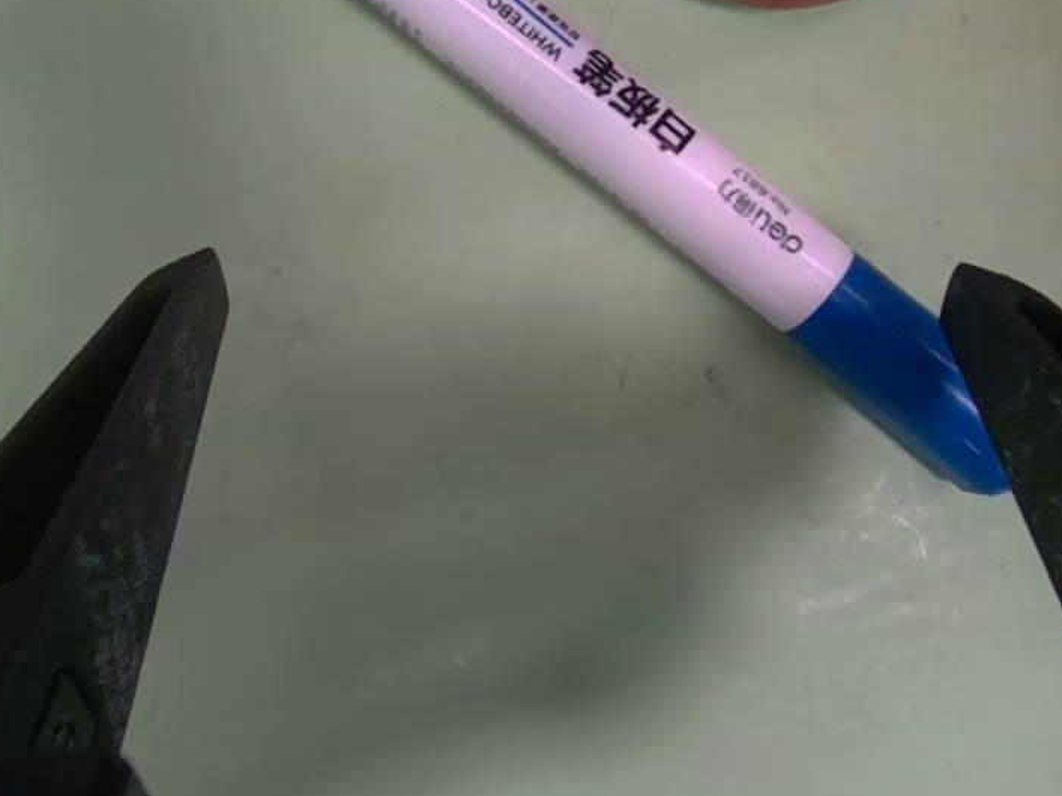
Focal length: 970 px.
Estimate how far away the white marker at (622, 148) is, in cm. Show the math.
Real size ≈ 1.5 cm
Endpoints: (595, 182), (663, 100)
Size in the image = √((663 - 595)² + (182 - 100)²) = 107 px
Depth = focal length × real size / size in the image = 970 × 1.5 / 107 = 13.6 cm
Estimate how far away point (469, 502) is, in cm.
15.0
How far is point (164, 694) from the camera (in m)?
0.150
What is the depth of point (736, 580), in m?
0.149
